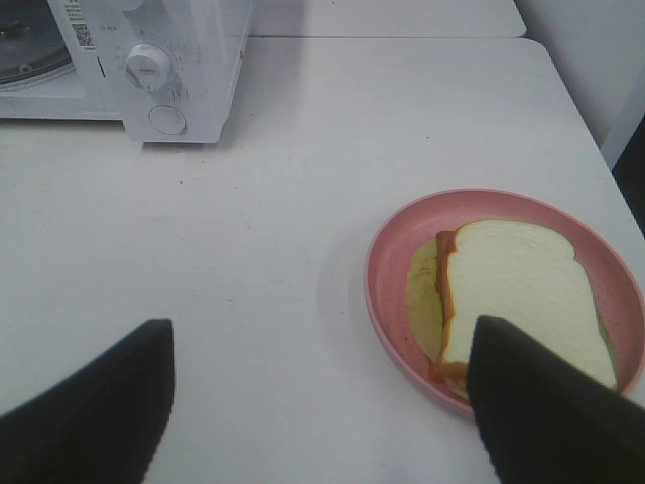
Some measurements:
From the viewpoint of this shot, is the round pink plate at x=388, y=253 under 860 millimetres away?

yes

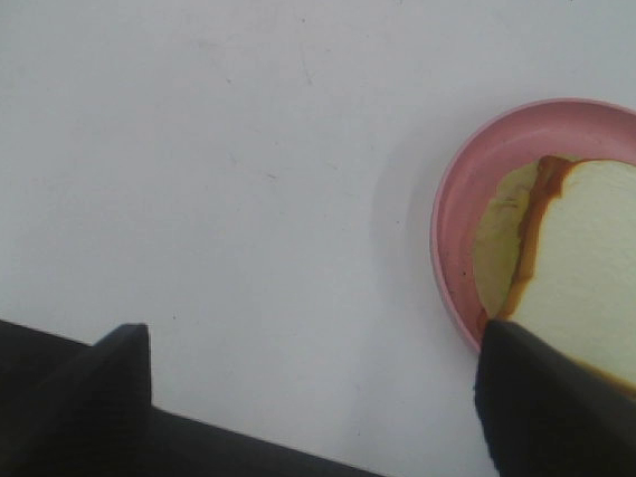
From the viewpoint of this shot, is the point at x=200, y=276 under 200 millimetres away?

no

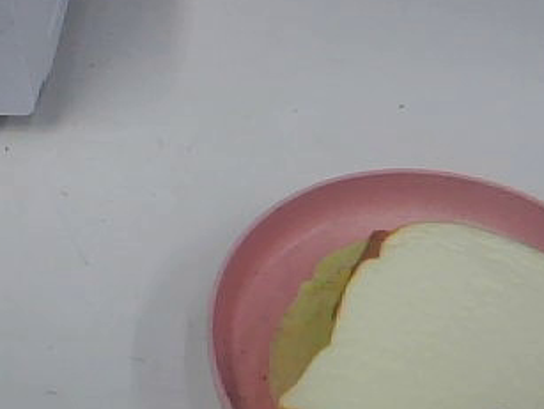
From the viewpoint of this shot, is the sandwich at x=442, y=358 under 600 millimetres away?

yes

